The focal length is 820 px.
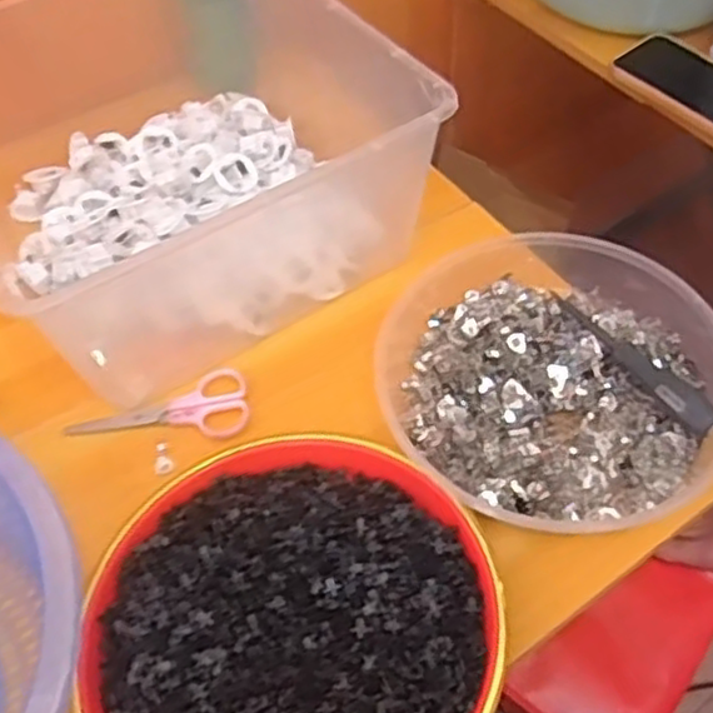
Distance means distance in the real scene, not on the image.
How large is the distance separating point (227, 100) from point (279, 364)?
0.902 ft

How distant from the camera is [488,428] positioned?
0.515 meters

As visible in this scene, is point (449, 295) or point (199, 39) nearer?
point (449, 295)

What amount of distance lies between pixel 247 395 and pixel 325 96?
10.29 inches

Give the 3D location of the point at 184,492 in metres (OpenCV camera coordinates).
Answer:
(-0.099, 0.079, 0.491)

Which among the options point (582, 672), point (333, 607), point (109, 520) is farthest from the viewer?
point (582, 672)

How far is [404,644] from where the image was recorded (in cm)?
43.5

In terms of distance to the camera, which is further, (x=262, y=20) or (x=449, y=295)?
(x=262, y=20)

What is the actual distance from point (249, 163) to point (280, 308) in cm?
12.8

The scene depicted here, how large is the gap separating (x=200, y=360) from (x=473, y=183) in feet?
1.924

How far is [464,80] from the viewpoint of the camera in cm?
114.2

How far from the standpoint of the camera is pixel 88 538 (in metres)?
0.499

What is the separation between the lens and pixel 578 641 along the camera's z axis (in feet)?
2.720

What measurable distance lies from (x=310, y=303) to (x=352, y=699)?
0.914 ft

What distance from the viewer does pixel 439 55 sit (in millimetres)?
934

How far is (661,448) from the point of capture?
496 millimetres

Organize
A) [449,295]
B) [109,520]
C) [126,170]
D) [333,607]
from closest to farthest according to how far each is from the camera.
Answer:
1. [333,607]
2. [109,520]
3. [449,295]
4. [126,170]

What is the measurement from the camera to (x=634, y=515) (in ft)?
1.551

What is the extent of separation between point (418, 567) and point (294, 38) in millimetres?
423

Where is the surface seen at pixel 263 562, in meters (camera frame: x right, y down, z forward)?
(-0.050, 0.113, 0.459)

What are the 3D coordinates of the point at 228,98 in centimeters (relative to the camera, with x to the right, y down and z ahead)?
(-10.9, -22.3, 71.5)

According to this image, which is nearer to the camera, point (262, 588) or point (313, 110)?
point (262, 588)

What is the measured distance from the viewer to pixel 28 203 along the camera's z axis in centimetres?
66.3
